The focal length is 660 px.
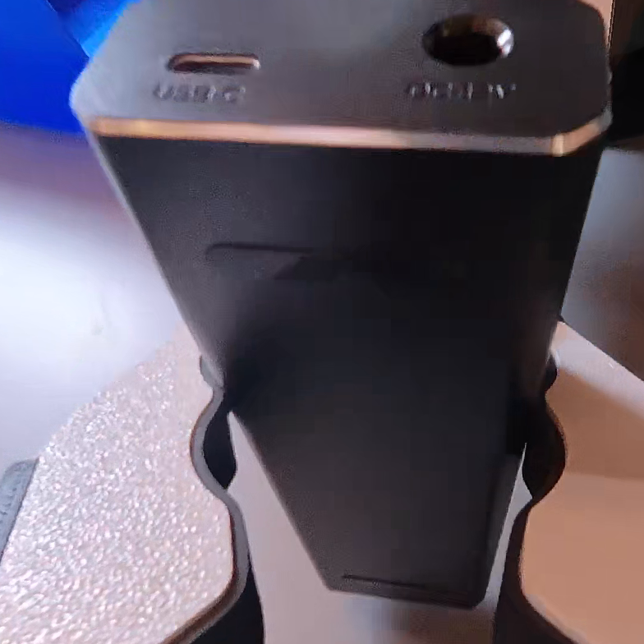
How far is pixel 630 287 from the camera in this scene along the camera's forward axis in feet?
0.874

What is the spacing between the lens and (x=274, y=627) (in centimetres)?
20.5

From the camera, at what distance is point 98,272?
31.6cm

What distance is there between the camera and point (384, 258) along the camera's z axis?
0.069 m

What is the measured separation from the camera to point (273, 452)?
0.111 m

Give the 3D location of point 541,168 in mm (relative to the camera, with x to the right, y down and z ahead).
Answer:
(19, -13, 56)

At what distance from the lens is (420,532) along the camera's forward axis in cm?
12.2

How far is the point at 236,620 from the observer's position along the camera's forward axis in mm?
71

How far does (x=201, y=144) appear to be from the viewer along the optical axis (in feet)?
0.206

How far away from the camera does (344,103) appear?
0.197 feet
